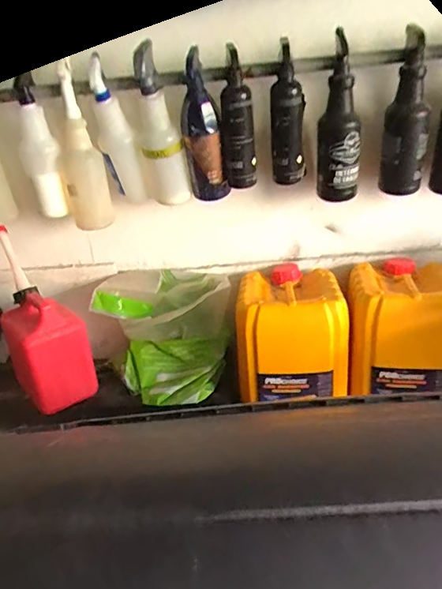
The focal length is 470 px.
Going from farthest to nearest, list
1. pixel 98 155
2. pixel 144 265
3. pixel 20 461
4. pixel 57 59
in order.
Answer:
pixel 144 265 → pixel 98 155 → pixel 57 59 → pixel 20 461

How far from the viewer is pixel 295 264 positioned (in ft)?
3.707

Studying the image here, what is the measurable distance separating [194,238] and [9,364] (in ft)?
2.088

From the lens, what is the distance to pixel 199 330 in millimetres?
1089

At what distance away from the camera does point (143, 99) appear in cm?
85.1

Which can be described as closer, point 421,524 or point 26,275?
point 421,524

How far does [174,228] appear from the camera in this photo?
1.057 meters

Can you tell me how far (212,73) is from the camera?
0.858 meters

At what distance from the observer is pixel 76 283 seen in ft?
3.966

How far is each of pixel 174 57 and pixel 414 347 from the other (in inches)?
28.40

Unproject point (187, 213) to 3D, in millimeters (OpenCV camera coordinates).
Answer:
(-74, -177, 1026)

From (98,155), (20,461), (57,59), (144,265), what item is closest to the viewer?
(20,461)

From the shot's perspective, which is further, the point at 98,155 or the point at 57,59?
the point at 98,155

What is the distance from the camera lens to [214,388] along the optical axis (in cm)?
105.1

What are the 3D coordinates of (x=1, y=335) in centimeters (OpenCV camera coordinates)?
(-54.8, 10.4, 117.0)

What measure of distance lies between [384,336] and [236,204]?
0.420 m

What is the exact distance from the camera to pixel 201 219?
3.425ft

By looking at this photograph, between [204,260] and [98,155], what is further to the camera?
[204,260]

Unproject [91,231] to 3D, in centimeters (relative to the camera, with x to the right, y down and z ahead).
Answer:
(-28.8, -13.9, 103.8)

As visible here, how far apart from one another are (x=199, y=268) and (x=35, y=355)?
1.368ft

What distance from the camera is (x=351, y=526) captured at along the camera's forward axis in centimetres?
36.9

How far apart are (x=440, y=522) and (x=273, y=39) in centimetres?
98.1

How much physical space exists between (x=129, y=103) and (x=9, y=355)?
76.0cm
